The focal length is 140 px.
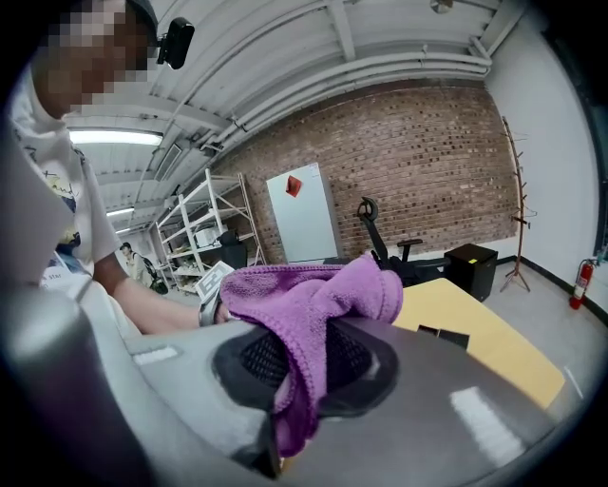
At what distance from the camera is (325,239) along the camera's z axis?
1.181 metres

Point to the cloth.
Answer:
(313, 295)

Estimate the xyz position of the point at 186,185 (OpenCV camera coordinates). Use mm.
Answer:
(-2529, -1192, 2451)

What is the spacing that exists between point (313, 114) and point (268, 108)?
529 mm

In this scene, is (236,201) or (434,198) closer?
(434,198)

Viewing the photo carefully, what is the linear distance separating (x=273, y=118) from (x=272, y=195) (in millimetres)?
1133

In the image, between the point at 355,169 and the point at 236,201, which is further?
the point at 236,201

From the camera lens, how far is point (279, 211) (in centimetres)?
125.0

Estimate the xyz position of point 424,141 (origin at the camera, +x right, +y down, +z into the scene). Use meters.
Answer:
(1.230, -1.051, 1.073)

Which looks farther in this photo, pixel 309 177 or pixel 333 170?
pixel 333 170

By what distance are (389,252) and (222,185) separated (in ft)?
7.703

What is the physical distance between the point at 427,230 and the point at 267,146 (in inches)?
87.53

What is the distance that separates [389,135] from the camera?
3.918 ft

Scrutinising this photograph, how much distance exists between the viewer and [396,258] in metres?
1.158

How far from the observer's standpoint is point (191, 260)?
8.886 ft

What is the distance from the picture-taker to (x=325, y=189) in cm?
115.8

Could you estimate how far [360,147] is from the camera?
4.421 ft

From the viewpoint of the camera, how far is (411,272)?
0.932 m
